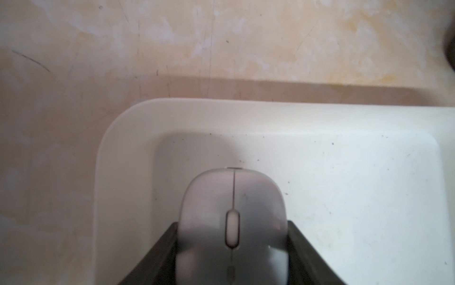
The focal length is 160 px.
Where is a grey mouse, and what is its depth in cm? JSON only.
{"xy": [233, 223], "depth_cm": 8.1}
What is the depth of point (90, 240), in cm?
9.7
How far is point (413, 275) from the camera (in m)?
0.130
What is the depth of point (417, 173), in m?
0.139
